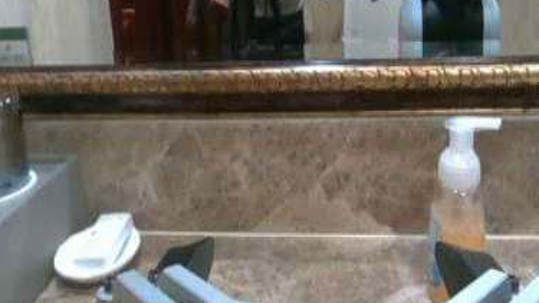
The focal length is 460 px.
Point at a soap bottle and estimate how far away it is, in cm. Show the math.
Position in the image: (457, 211)
Edge pixels: (431, 206), (483, 212)
Span in the image = √((483 − 431)² + (212 − 206)²) = 52 px
Actual span ≈ 4.6 cm
Distance from the camera = focal length × actual span ÷ span in the image = 460 × 4.6 ÷ 52 = 40.7 cm
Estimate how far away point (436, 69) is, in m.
0.483
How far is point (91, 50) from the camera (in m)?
0.992
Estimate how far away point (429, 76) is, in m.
0.481
